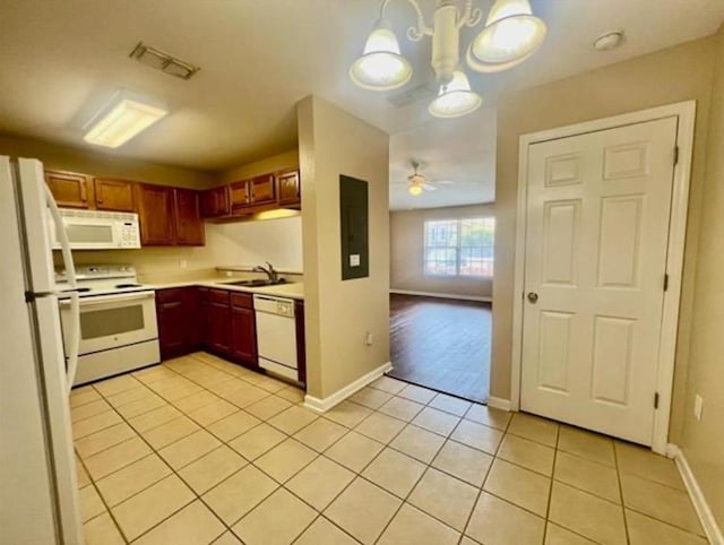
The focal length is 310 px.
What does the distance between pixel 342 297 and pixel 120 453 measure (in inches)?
71.6

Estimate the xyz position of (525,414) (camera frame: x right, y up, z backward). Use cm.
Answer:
(127, -110, -238)

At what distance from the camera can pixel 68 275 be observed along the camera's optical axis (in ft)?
3.90

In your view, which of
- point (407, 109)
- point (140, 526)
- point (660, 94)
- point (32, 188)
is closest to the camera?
point (32, 188)

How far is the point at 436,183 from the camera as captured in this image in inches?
208

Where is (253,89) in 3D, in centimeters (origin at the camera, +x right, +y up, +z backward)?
(-77, 130, -218)

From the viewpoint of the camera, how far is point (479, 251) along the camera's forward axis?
749 centimetres

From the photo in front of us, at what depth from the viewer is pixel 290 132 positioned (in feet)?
9.82

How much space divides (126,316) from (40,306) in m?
2.50

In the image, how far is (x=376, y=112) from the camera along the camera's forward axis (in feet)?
8.52

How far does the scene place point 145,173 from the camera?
380cm

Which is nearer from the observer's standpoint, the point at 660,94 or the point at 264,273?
the point at 660,94

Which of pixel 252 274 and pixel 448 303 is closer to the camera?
pixel 252 274

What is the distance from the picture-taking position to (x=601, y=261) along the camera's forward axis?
6.68 ft

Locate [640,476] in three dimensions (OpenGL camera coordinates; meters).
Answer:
(1.58, -1.16, -1.74)

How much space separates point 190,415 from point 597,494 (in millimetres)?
2737

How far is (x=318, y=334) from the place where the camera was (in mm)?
2465

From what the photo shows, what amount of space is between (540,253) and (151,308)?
3862 mm

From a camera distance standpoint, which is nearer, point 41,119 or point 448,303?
point 41,119

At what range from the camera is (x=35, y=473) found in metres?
1.08

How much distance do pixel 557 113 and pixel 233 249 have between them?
13.1 feet

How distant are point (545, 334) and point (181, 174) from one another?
460cm

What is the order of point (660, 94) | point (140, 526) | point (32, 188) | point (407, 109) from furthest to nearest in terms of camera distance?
point (407, 109) → point (660, 94) → point (140, 526) → point (32, 188)
